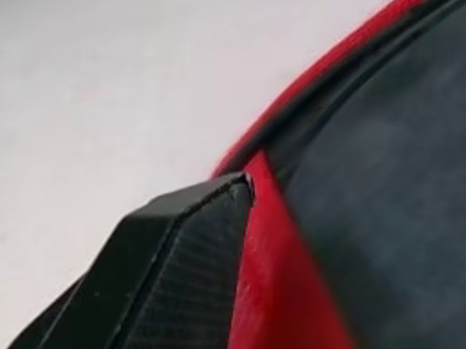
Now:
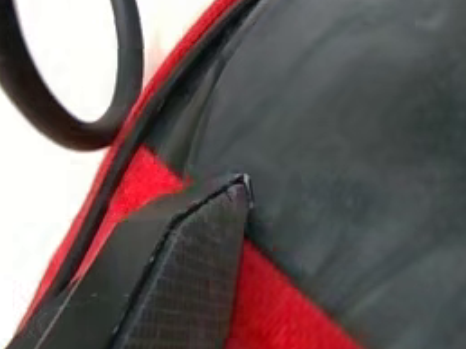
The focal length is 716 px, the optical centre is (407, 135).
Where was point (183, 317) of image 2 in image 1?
on the gripper
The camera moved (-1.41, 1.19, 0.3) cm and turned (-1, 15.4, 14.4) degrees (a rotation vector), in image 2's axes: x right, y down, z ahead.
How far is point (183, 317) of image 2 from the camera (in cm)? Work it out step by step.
Match in image 1: it moves with the camera, so can't triangulate
Depth by eye ~ 7.5 cm
